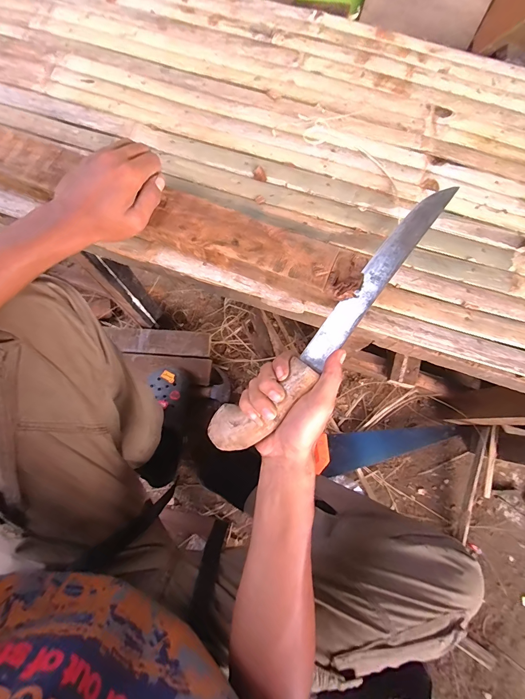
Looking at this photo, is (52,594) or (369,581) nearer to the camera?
(52,594)

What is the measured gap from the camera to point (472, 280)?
39.2 cm

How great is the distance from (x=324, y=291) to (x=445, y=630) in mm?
464

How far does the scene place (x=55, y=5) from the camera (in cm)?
48.9

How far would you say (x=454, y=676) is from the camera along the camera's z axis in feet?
2.187

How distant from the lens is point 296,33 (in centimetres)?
48.0

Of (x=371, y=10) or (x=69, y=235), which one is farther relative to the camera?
(x=371, y=10)

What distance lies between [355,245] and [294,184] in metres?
0.115

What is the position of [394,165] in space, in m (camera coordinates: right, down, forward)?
(0.177, -0.246, 0.433)

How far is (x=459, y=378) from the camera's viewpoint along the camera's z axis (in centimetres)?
75.3

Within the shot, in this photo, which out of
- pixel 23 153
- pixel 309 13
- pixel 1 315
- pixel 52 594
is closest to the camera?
pixel 52 594

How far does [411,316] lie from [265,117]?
0.337 m

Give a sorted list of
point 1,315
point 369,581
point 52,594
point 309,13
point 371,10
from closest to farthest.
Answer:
point 52,594
point 1,315
point 369,581
point 309,13
point 371,10

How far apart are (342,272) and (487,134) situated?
0.323m

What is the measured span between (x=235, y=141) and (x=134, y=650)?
0.563 meters

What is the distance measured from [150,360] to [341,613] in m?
0.596

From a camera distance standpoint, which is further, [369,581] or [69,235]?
[369,581]

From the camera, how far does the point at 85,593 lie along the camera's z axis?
1.008 feet

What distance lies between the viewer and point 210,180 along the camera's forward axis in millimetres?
424

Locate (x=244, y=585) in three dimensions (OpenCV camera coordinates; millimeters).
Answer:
(-18, 243, 333)

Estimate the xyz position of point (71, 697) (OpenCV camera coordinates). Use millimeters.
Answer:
(-124, 226, 210)

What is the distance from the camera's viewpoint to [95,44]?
1.558 ft

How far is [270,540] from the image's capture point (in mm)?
329
